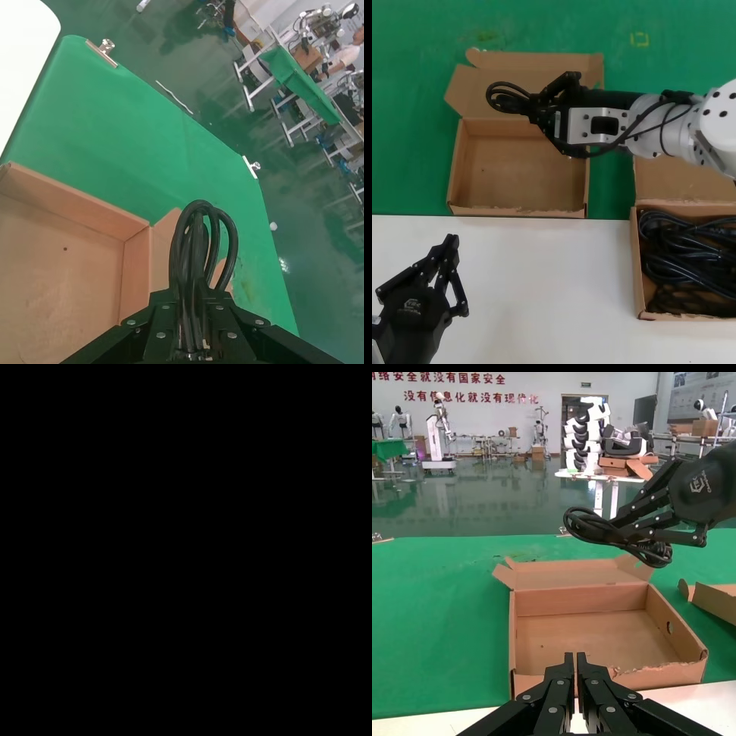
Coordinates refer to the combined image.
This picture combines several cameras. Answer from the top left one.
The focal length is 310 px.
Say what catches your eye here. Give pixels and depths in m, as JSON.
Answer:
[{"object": "bare cardboard floor", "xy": [26, 274], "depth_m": 0.290}]

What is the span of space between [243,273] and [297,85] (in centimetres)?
328.1

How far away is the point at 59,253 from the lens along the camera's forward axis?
1.069 ft

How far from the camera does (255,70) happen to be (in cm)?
414.3

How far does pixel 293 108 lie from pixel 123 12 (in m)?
2.907

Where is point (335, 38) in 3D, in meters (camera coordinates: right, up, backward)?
(2.115, 1.978, -4.209)

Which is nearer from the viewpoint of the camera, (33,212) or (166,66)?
(33,212)

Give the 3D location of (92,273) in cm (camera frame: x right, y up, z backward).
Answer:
(-10.1, -10.4, -34.1)

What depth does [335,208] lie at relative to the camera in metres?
3.836

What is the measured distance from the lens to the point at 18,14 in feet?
1.608

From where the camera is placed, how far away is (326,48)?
4.223 meters

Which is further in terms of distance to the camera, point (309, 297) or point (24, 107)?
point (309, 297)

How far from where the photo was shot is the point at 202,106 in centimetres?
288.1

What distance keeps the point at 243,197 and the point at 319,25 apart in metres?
4.372

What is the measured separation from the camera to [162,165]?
549mm

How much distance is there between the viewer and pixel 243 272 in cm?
54.8

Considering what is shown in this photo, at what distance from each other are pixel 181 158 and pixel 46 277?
360 millimetres

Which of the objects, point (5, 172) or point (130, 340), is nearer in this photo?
point (130, 340)
